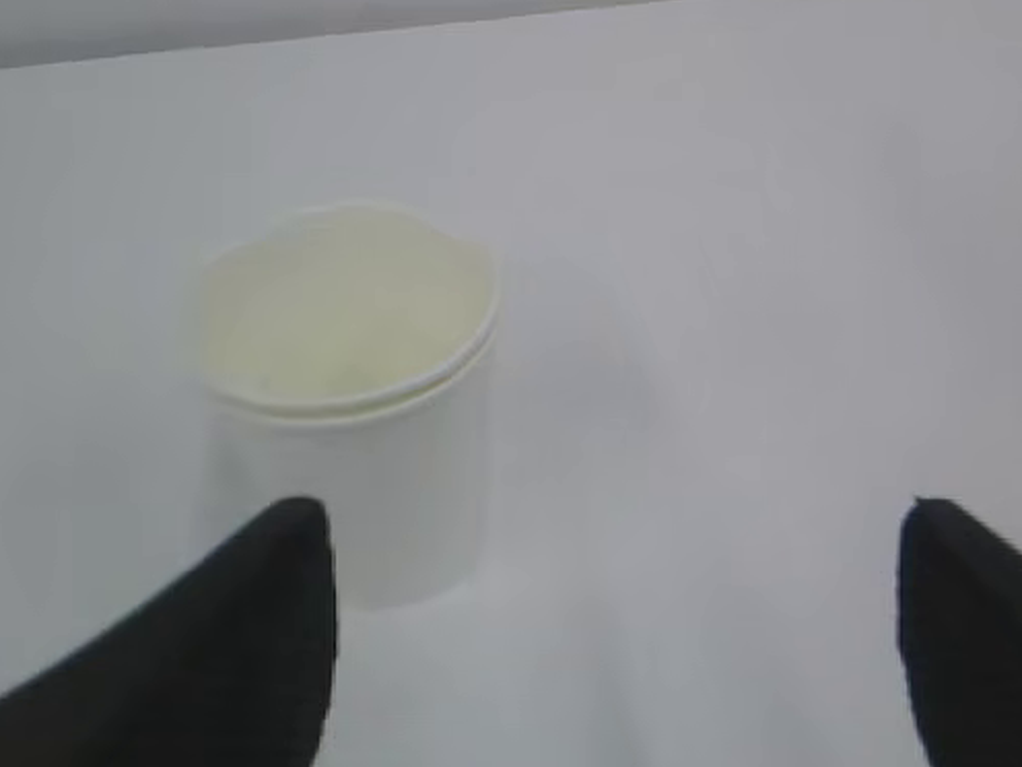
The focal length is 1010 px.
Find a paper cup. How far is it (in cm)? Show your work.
Position in the image: (345, 324)
Edge pixels: (211, 396), (487, 412)
Size in pixels = sqrt((487 - 211)**2 + (412 - 396)**2) = 276 px
Physical size ~ 6.5 cm
Distance from the camera = focal length * physical size / size in pixels = 1010 * 6.5 / 276 = 23.8 cm
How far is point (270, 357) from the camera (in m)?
0.242
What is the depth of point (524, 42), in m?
0.537
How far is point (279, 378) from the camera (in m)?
0.241
